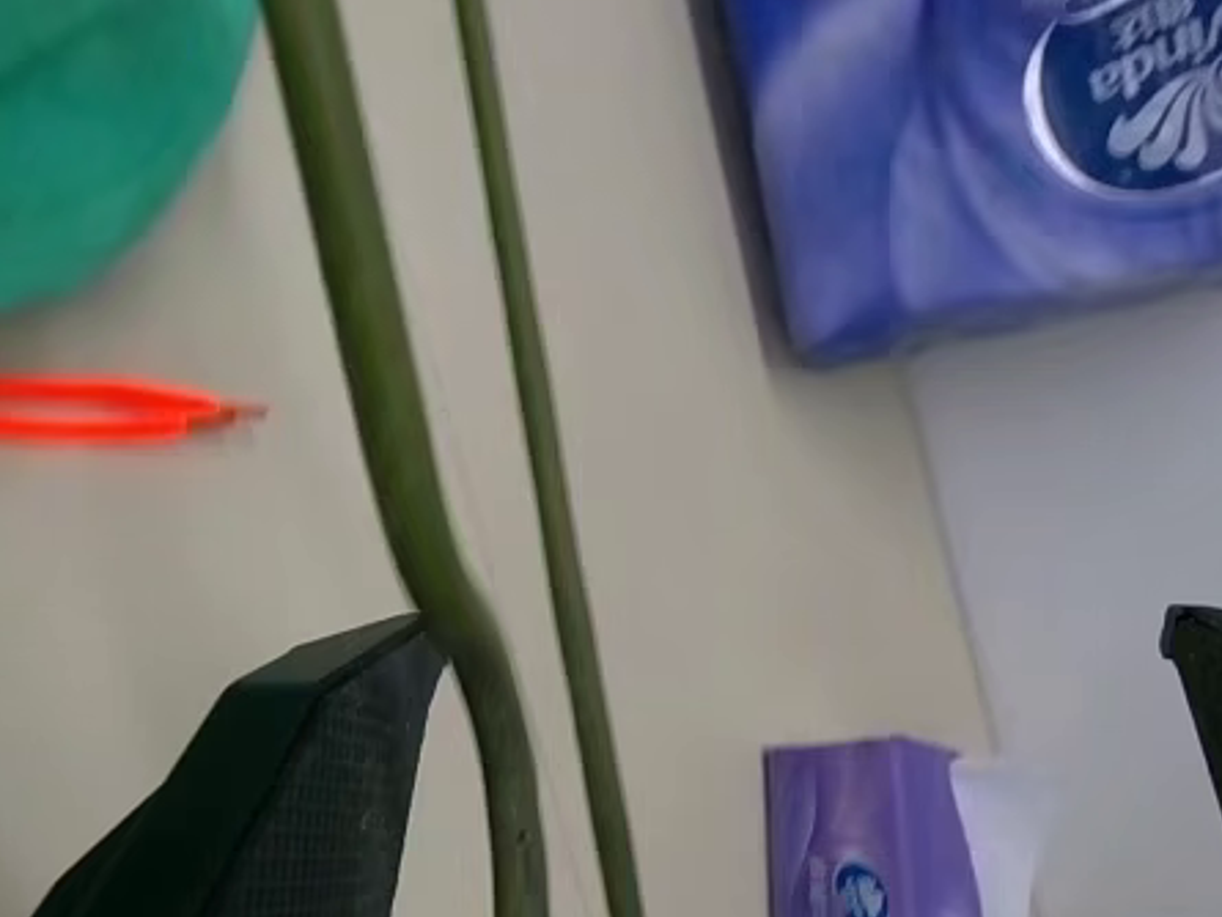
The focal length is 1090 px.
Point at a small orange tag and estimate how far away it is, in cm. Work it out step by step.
Position in the image: (70, 410)
Edge pixels: (82, 374), (82, 443)
Size in pixels = 443 - 374 = 69 px
Actual size ≈ 1.4 cm
Depth = focal length · actual size / size in pixels = 1090 · 1.4 / 69 = 22.1 cm
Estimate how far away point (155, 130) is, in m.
0.213
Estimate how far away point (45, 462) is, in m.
0.213
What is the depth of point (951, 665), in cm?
62.2
